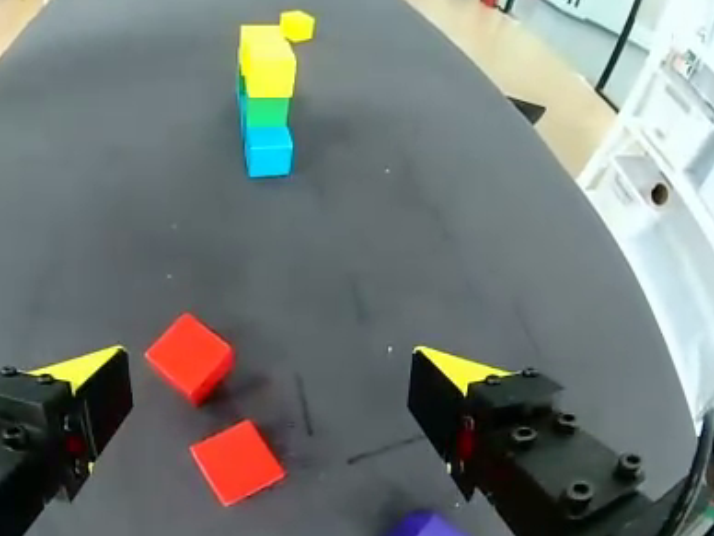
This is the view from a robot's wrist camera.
Compute the depth of the loose yellow cube at (295, 23) in camera coordinates. Answer: Approx. 40.0 cm.
Can you tell how far point (400, 302) is from the camera? Answer: Approx. 24.4 cm.
60 cm — is point (260, 264) closer than that to the camera? (yes/no) Answer: Yes.
Check whether the distance from the camera to point (365, 420) exceeds 30 cm. (yes/no) Answer: No.
In this picture, how far from the camera is point (94, 455)? Answer: Approx. 6.9 cm.
Depth to point (275, 371), please. Answer: Approx. 20.1 cm.
